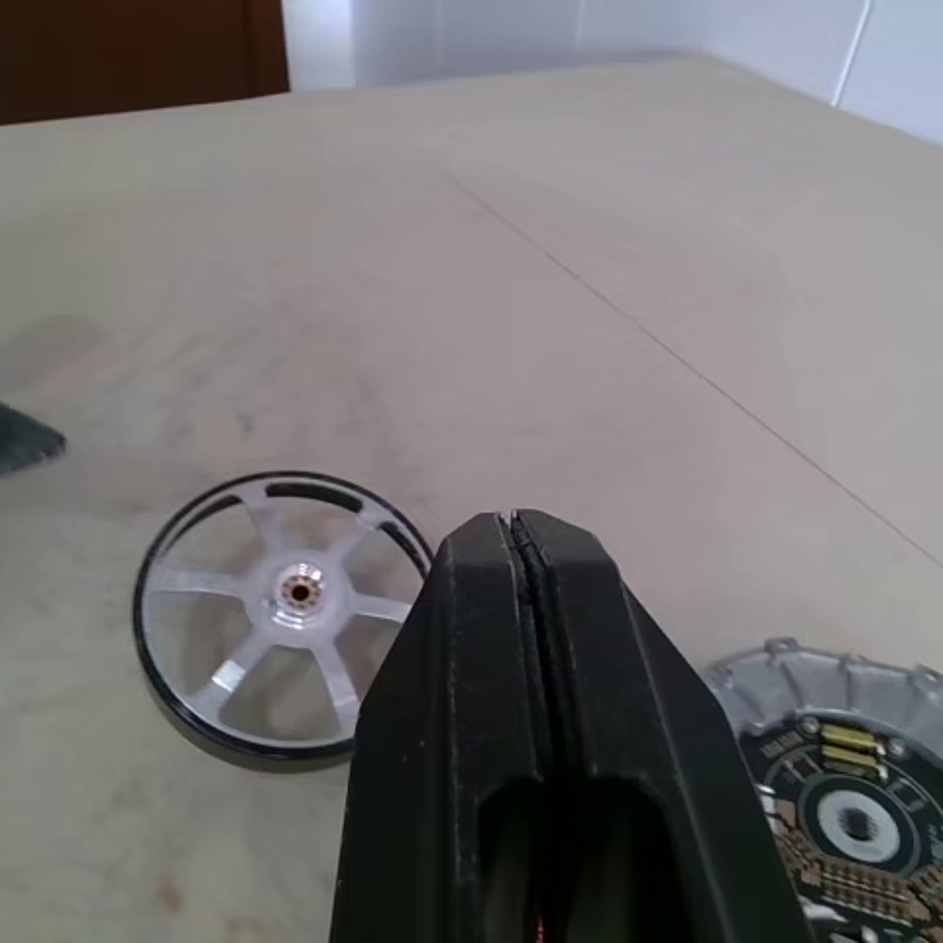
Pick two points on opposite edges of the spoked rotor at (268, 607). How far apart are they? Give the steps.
Real span: about 7.9 cm
Endpoints: (210, 741), (325, 476)
Span in pixels = sqrt((325 - 210)^2 + (741 - 476)^2) = 289 px
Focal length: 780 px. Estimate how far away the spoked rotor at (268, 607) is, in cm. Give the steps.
Distance from the camera = focal length * real span / span in pixels = 780 * 7.9 / 289 = 21.3 cm
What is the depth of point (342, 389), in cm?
31.9
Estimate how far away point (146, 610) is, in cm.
19.3
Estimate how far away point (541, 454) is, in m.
0.29
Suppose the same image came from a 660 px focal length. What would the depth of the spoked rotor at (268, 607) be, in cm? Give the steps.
Distance from the camera = focal length * real span / span in pixels = 660 * 7.9 / 289 = 18.0 cm
